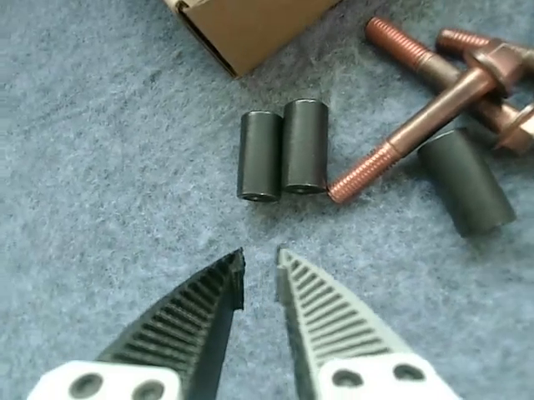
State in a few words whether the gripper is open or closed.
Open

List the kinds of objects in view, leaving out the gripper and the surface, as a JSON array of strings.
["dark grey cylinders", "copper-coloured bolts", "brown cardboard box"]

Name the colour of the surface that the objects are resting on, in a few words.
Blue-grey

How about the paired sleeves seen at (305,155), does it exceed 8 cm across? Return a boolean.
false

